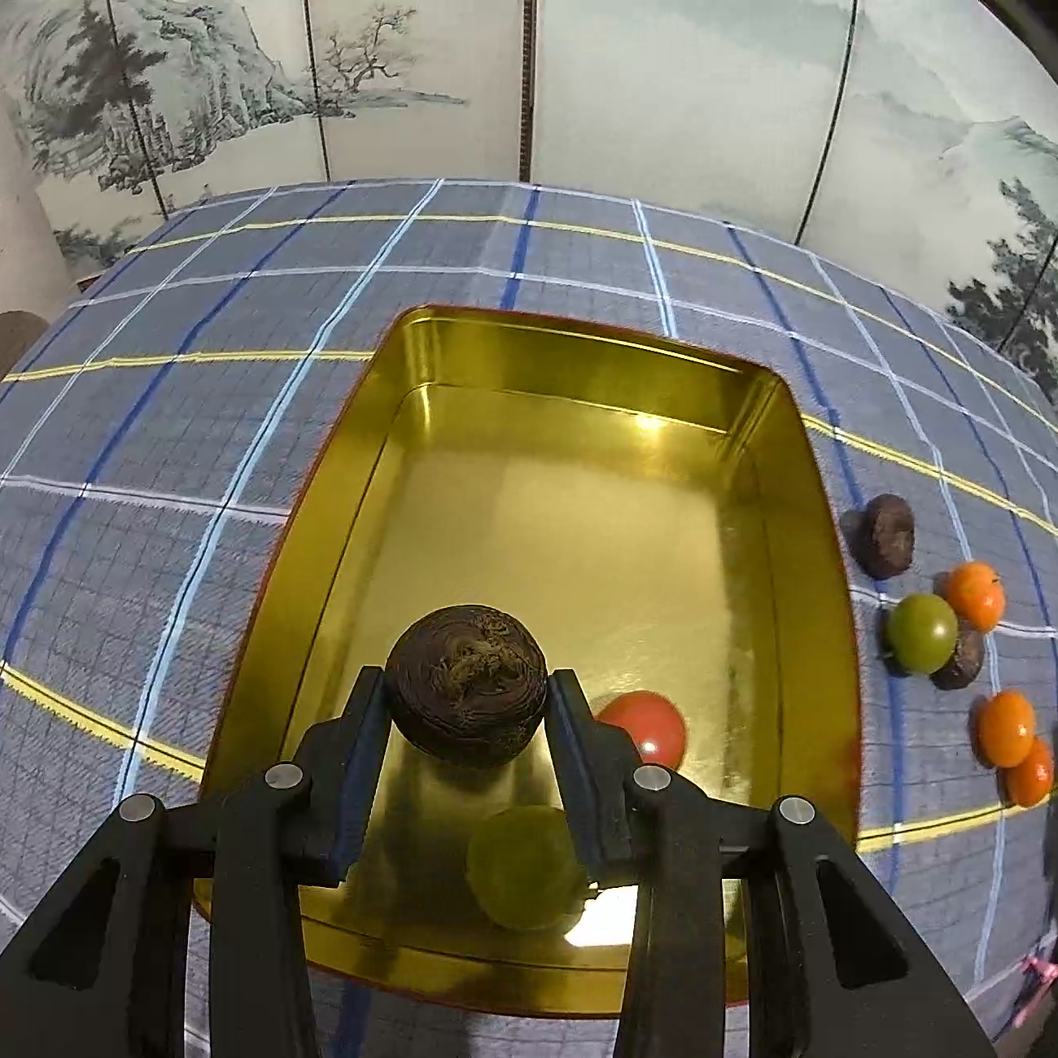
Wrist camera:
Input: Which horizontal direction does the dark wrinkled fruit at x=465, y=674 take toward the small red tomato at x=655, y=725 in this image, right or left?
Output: right
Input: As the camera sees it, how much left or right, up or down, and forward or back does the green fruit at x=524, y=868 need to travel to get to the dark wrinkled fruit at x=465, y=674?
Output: 1.5 centimeters left, then 5.5 centimeters up, then 0.3 centimeters back
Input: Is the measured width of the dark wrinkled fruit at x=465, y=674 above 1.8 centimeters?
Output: yes
